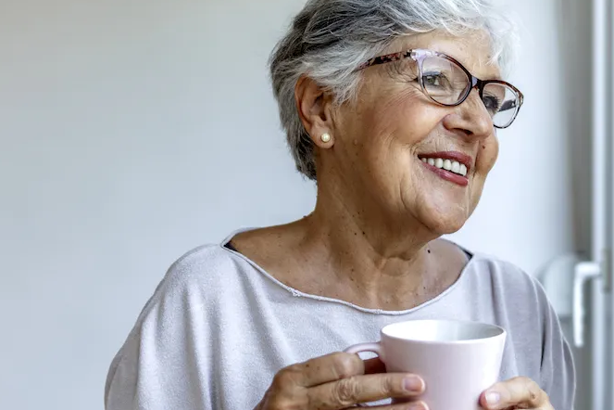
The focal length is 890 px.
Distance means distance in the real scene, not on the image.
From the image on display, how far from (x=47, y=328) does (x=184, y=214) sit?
15.4 inches

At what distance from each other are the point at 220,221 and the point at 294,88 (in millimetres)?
760

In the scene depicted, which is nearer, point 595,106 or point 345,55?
point 345,55

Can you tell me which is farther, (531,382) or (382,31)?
(382,31)

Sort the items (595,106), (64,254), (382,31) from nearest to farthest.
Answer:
(382,31)
(595,106)
(64,254)

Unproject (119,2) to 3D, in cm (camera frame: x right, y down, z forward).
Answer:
(-37, -41, 189)

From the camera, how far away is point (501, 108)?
3.63 ft

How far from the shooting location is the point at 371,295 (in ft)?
3.60

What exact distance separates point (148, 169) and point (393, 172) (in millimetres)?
955

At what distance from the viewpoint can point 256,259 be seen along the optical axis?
1103 mm

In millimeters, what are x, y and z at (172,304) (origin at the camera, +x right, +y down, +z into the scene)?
(-156, 118, 1068)

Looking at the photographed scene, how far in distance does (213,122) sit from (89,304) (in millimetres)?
466

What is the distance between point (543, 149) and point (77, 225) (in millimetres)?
973

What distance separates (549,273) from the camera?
5.59 feet

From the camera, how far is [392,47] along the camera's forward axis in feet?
3.44

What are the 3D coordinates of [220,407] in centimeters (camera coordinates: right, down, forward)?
(-10, 24, 104)

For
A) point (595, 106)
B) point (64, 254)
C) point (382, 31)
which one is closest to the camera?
point (382, 31)

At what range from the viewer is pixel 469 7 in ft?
3.50

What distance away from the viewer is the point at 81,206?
1918 millimetres

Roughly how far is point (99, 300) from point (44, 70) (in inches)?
19.1

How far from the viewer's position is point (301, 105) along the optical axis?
3.68ft

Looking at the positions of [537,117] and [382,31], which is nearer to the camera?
[382,31]

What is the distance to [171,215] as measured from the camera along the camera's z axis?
6.16 feet
